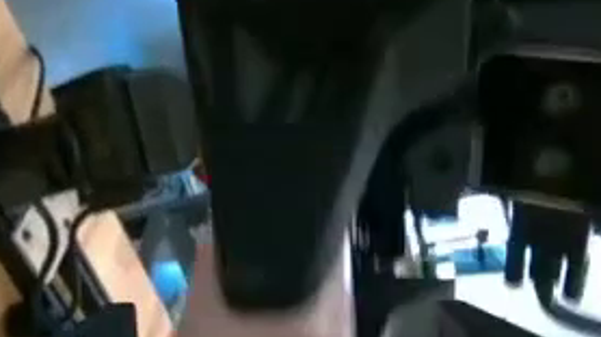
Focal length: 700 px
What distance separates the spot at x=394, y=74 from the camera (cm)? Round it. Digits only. 13
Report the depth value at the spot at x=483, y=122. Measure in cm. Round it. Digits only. 19
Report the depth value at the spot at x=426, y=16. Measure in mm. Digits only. 133
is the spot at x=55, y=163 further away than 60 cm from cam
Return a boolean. False
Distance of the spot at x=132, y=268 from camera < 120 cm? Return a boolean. True
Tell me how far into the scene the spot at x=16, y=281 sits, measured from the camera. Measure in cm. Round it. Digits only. 50
